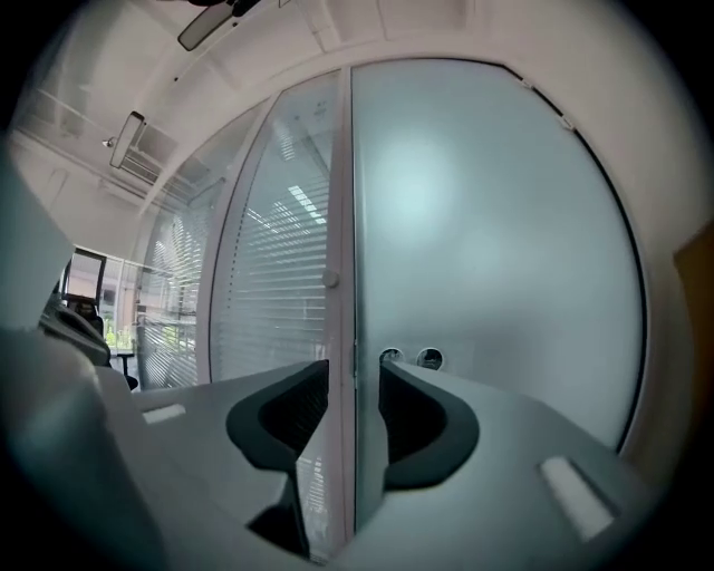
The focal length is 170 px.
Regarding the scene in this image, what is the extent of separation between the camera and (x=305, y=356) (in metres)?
0.285

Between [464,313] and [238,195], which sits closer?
[464,313]

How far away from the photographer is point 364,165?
340 mm

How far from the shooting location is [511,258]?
0.231 m

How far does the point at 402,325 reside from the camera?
263mm

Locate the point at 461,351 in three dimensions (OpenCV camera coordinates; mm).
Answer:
(167, 114, 230)

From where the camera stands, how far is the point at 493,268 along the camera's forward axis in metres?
0.238

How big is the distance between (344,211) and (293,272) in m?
0.157

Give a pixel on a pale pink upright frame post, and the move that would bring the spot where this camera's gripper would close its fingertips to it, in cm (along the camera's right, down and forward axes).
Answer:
[340,201], offset (-2.3, -21.2, 21.0)

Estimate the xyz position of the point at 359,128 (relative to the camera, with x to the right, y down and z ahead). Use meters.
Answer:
(0.010, -0.418, 0.370)

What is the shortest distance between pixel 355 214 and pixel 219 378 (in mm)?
539

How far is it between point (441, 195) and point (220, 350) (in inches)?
24.66

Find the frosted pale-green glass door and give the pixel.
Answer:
(491, 223)

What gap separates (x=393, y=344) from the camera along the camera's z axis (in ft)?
0.852

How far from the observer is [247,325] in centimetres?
33.7

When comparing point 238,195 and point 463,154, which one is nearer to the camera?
point 463,154

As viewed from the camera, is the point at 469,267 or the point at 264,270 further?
the point at 264,270

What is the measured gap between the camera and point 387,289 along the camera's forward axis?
279mm

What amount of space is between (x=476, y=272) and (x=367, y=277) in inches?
7.37
